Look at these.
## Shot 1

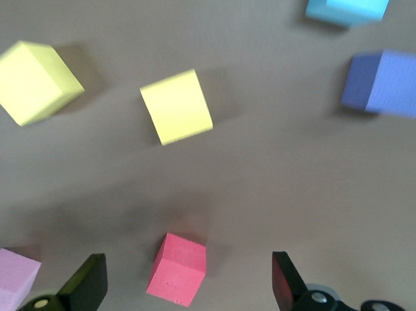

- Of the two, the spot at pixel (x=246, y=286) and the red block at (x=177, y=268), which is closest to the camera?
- The red block at (x=177, y=268).
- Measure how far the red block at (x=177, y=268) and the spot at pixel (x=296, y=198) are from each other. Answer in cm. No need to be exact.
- 19 cm.
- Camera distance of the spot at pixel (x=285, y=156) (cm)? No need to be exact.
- 38 cm.
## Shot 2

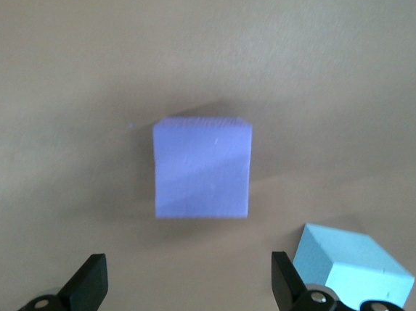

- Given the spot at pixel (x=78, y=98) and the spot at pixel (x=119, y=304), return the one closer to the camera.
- The spot at pixel (x=78, y=98).
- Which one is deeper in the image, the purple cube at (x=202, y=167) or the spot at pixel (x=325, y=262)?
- The spot at pixel (x=325, y=262).
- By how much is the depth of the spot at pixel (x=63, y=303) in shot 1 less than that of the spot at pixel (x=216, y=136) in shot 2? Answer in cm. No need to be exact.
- 6 cm.
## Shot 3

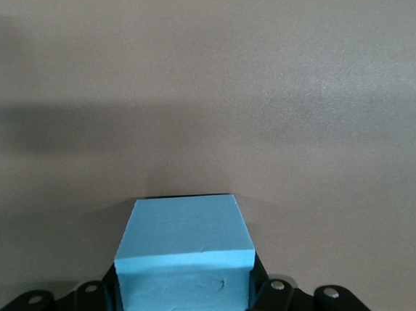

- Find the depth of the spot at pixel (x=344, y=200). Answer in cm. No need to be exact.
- 18 cm.
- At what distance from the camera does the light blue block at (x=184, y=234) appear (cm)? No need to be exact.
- 14 cm.
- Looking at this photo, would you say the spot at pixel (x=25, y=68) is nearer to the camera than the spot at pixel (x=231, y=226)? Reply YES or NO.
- NO.
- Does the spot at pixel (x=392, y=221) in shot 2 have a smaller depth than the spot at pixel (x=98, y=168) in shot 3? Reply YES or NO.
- NO.
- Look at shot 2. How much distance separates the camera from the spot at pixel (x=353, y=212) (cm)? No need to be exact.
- 24 cm.
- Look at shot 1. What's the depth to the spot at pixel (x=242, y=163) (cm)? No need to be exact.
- 38 cm.
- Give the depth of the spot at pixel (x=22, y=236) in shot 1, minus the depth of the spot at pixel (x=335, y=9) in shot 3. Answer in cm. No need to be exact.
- 24 cm.
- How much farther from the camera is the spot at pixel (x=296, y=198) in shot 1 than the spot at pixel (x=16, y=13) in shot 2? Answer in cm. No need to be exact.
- 19 cm.
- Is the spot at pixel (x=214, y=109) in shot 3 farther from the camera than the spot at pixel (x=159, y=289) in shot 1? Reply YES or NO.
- NO.
